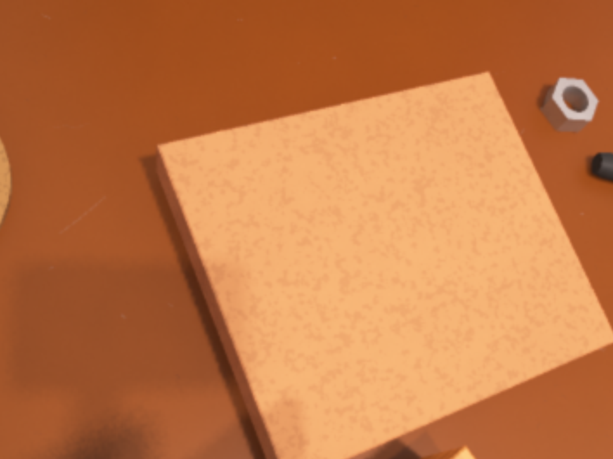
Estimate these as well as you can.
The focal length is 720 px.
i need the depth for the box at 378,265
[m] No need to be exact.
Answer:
0.32
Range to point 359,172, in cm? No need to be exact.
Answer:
33
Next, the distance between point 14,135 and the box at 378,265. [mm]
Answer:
167
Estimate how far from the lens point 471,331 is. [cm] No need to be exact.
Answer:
31
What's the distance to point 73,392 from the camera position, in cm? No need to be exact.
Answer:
30
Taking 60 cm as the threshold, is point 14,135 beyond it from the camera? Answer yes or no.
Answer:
No.
